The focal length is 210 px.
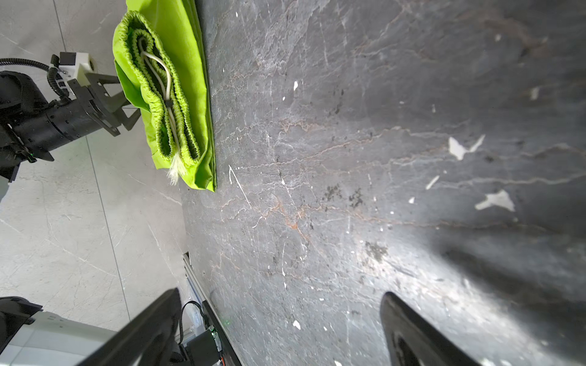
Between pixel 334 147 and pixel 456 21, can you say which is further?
pixel 334 147

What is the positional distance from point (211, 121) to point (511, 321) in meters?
0.325

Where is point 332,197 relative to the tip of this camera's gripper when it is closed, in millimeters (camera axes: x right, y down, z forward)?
(38, -41, 55)

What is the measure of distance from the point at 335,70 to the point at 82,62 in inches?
19.53

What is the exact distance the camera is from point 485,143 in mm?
83

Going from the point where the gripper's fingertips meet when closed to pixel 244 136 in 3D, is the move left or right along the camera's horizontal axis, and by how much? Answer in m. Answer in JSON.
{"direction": "left", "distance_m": 0.042}

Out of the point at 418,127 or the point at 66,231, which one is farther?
the point at 66,231

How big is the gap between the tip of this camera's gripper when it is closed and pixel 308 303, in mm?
117

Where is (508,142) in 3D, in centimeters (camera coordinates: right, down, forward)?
(8.6, -1.4, 7.8)

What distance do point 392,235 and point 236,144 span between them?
196mm

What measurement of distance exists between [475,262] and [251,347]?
346 millimetres

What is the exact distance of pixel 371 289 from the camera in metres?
0.136

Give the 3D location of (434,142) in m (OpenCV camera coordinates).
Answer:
(0.072, -0.018, 0.096)

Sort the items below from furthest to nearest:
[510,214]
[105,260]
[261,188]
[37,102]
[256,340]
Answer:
[105,260], [37,102], [256,340], [261,188], [510,214]

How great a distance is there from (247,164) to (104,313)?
0.687 metres

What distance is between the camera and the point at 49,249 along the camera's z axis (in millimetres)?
491

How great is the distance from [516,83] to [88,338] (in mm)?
566

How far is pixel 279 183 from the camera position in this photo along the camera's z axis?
7.79 inches

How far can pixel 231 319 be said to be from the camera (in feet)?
1.268

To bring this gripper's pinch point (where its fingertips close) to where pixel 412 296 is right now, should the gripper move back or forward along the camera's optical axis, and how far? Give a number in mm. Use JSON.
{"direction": "forward", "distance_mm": 21}

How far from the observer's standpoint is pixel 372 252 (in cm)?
13.1

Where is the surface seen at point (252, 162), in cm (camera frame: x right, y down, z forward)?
(-3.2, -2.2, 23.0)

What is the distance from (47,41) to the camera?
43.3cm

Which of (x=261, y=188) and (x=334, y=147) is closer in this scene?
(x=334, y=147)

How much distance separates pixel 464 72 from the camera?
0.277ft

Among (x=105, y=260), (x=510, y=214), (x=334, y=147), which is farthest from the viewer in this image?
(x=105, y=260)

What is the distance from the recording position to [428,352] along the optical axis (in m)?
0.064
